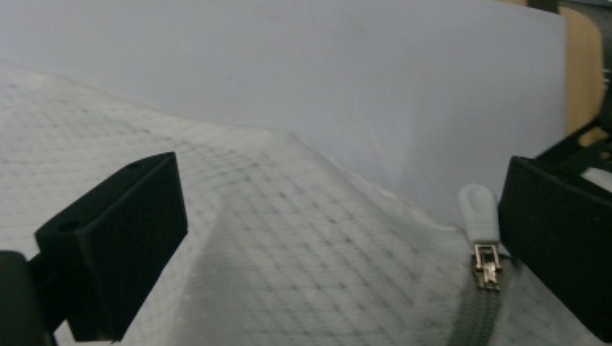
[request] How far is the surface at [242, 76] from me, looking through this camera, in cm? Tell me briefly.
[reply] Close to 20 cm.
[request] depth of the surface at [111, 20] relative to the surface at [556, 266], how much more
(Unit: cm) Tell me briefly.
[reply] 15 cm farther.
[request] Please give distance of the surface at [101, 239] from the surface at [111, 20]. (Unit: cm) Tell me briefly.
[reply] 22 cm
[request] distance camera the surface at [234, 64]
(Unit: cm) Tell me briefly.
[reply] Maybe 21 cm.
[request] Is it the surface at [313, 125] or the surface at [98, 205] that's closer to the camera? Tell me briefly.
[reply] Looks like the surface at [98, 205].
